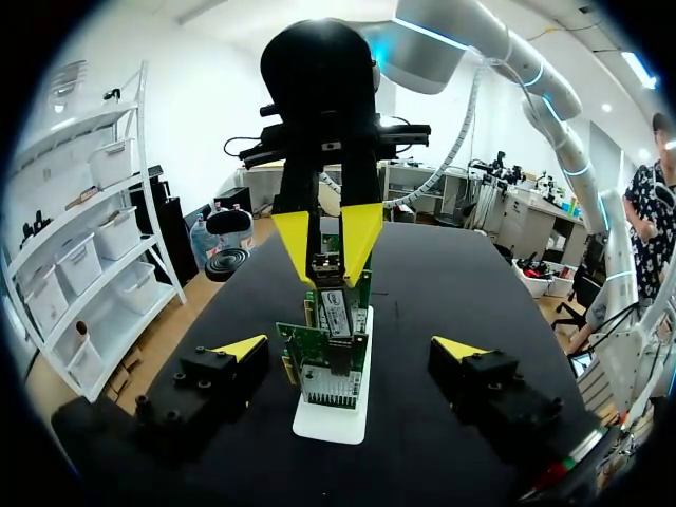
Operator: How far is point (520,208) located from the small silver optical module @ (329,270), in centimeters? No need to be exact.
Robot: 207 cm
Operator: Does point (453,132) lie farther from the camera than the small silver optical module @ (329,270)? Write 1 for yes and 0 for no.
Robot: 1
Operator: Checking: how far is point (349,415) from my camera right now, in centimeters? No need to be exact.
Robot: 21 cm
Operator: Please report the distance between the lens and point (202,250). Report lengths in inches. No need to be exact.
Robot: 66 in
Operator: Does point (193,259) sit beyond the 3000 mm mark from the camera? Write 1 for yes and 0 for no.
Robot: 0
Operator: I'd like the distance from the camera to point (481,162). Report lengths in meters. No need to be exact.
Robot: 2.11 m
